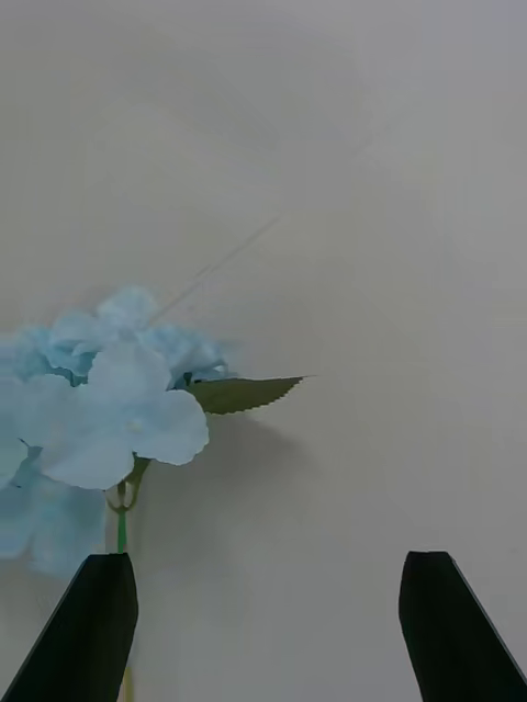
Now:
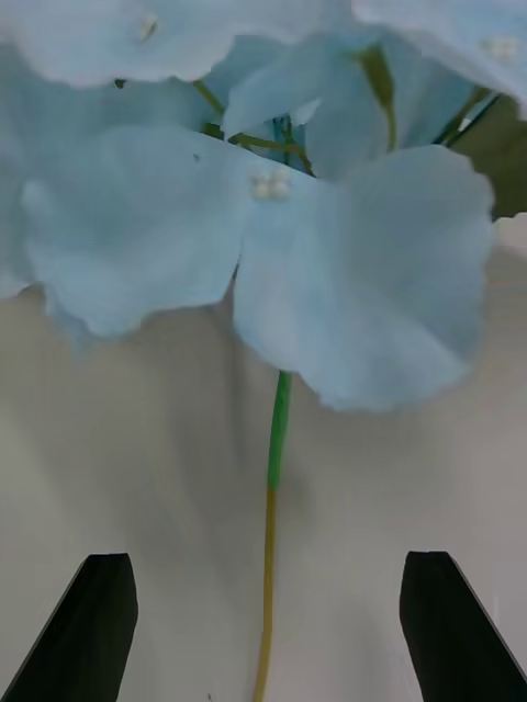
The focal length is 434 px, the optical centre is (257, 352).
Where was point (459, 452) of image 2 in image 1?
[230, 552]
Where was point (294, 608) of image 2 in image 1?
[144, 661]
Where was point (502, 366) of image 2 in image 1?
[251, 497]
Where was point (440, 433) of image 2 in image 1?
[219, 542]
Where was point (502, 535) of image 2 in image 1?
[255, 599]
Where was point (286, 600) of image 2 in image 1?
[139, 657]
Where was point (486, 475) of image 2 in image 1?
[245, 564]
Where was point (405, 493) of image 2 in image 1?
[202, 581]
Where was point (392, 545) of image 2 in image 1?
[196, 614]
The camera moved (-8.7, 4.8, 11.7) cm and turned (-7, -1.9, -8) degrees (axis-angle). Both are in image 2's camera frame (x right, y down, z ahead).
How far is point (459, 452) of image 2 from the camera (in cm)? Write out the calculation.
Match in image 1: (230, 552)
Lens distortion: small
With the camera's turn undone = (230, 552) rotated by (7, 1.9, 8) degrees = (223, 486)
Parallax in x = 223 - 459 = -236 px
Pixels from centre = 223 - 257 = -34 px
Depth = (focal length * move right - pixels from centre * move ahead) / parallax = (434 * (-8.7) - (-34) * 11.7) / (-236) = (-3775.8 - (-397.8)) / (-236) = -3378 / (-236) = 14.3 cm
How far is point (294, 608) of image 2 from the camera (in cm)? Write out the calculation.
Match in image 1: (144, 661)
Lens distortion: too large to triangulate
Depth: about 13.9 cm
